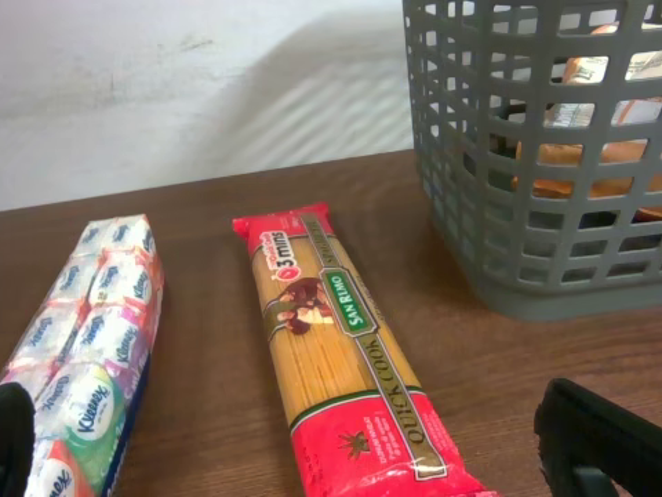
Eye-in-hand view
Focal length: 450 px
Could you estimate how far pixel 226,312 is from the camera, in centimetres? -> 37.8 centimetres
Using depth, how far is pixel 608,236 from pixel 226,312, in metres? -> 0.285 metres
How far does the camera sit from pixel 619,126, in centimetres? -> 23.7 centimetres
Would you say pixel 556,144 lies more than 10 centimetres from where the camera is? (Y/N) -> Y
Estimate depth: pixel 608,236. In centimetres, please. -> 28.8 centimetres
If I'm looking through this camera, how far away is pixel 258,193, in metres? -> 0.560 metres
